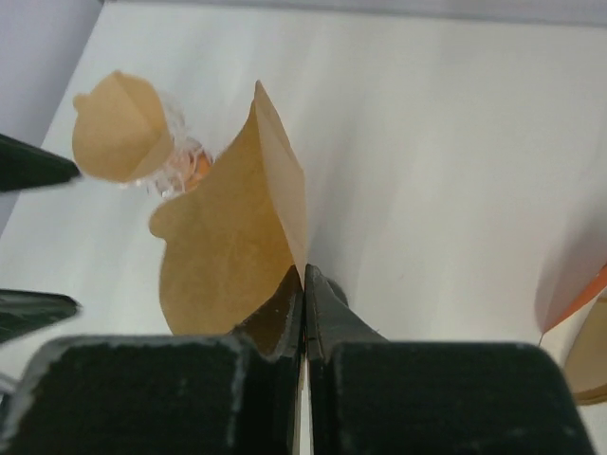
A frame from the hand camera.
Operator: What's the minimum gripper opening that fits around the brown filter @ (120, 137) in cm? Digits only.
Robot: 9.3
